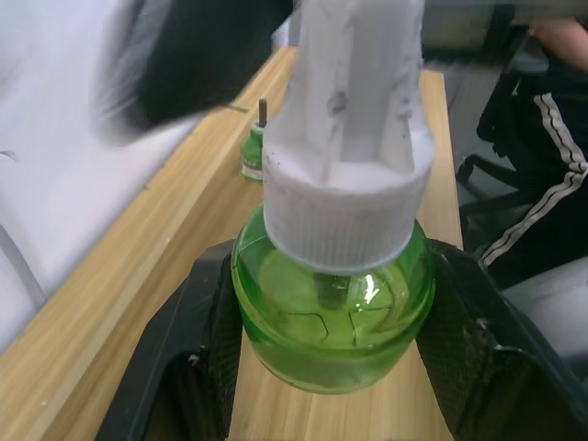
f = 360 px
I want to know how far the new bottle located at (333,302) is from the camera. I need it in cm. Estimated at 6.5 centimeters.
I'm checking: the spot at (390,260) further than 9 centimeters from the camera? No
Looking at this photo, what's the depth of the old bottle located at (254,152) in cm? 31.7 centimeters.
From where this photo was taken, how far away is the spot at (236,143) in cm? Roughly 36.8 centimeters from the viewpoint.
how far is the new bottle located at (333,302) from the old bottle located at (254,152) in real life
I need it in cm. Estimated: 26.6 centimeters.
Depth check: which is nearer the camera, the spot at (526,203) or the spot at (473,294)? The spot at (473,294) is the nearer one.
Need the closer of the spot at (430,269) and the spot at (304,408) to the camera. The spot at (430,269) is closer.
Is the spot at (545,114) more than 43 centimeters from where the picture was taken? Yes
